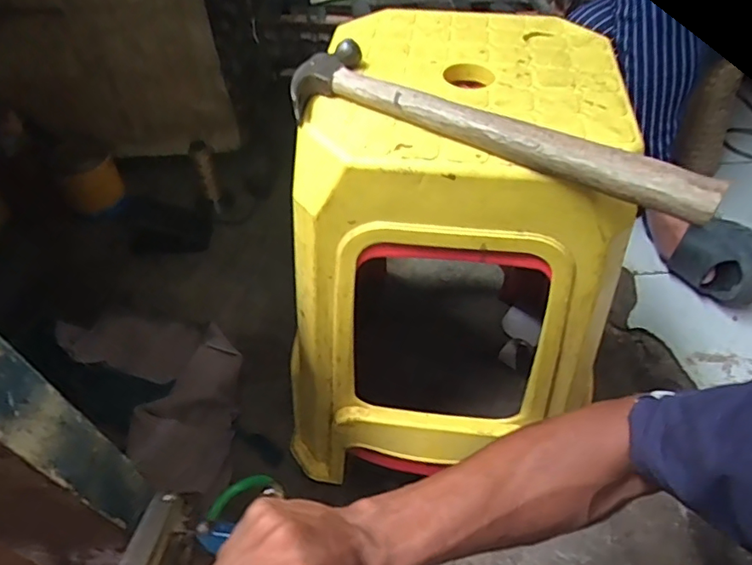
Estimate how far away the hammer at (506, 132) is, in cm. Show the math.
Opposite edges: (293, 73), (728, 185)
Physical size parallel to the image plane ≈ 32.7 cm
Apparent size = sqrt((728 - 293)^2 + (185 - 73)^2) = 449 px
Focal length ≈ 550 px
Distance from the camera = focal length * physical size / apparent size = 550 * 32.7 / 449 = 40.1 cm
